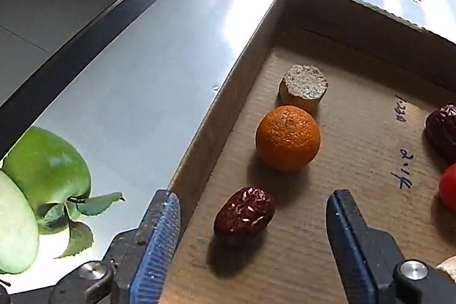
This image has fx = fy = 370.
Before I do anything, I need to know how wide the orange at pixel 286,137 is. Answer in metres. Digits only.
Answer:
0.03
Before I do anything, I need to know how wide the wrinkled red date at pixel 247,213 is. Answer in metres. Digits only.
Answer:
0.03
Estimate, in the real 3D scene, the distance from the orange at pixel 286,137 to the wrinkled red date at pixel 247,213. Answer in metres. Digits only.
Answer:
0.04
